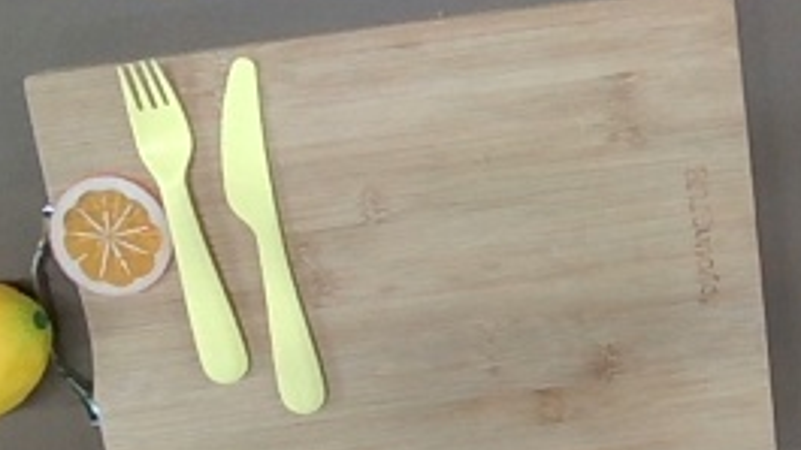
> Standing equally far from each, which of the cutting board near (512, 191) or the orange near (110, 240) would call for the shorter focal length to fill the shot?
the cutting board
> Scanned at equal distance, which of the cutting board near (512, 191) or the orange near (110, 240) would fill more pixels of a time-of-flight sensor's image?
the cutting board
